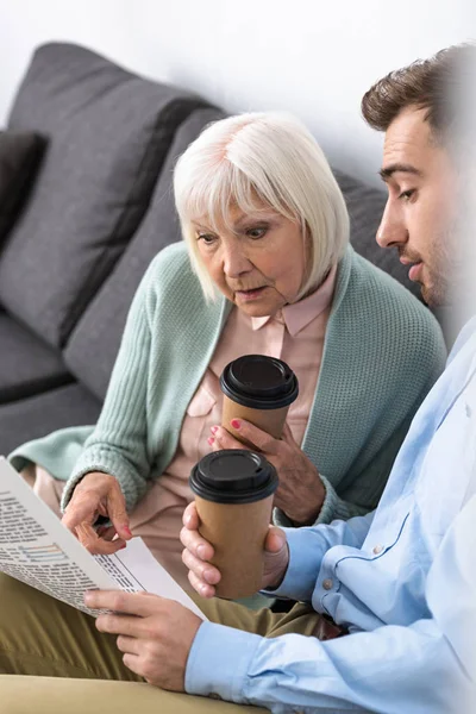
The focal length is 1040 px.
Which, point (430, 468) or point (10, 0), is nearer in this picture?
point (430, 468)

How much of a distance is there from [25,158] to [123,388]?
1.10 meters

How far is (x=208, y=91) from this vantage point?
2.69 metres

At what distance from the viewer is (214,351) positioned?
1768 millimetres

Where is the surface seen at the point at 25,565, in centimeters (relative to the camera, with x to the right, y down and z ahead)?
(-28, 27, 136)

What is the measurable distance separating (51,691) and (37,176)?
5.60ft

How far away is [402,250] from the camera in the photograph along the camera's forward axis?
1.49 m

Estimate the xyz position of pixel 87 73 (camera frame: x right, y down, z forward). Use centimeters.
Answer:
(-39, -74, 272)

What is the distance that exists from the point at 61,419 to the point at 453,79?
1.25 metres

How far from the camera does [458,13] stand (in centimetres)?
184

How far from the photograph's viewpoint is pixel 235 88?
2576mm

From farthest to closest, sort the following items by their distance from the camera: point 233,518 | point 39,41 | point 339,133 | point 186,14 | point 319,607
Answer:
point 39,41 > point 186,14 > point 339,133 > point 319,607 > point 233,518

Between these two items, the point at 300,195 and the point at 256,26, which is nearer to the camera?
the point at 300,195

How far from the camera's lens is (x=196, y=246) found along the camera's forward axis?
1680mm

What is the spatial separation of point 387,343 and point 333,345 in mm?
86

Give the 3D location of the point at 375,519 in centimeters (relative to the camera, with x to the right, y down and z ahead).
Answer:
(20, 23, 148)

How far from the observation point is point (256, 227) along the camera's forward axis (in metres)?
1.59

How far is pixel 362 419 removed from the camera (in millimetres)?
1681

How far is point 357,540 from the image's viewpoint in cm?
154

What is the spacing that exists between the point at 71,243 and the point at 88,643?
123cm

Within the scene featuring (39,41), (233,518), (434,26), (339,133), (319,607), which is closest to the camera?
(233,518)

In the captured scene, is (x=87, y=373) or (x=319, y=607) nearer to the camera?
(x=319, y=607)

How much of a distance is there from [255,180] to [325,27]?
2.64ft
